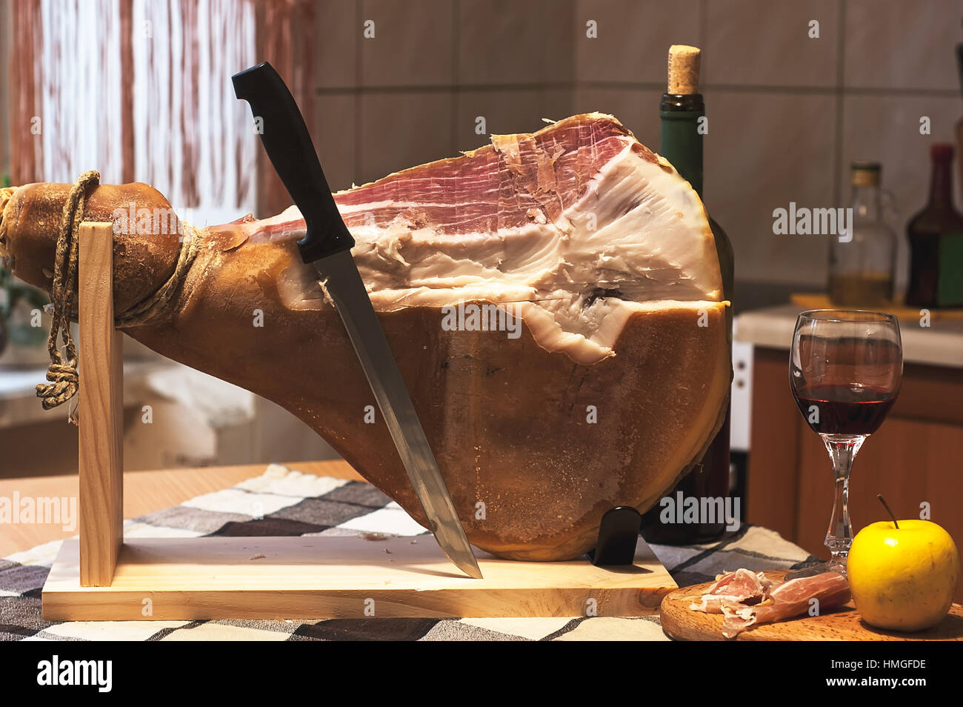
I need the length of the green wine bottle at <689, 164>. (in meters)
0.338 meters
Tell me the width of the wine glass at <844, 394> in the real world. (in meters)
0.065 meters
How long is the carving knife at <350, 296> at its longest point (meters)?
0.352 meters
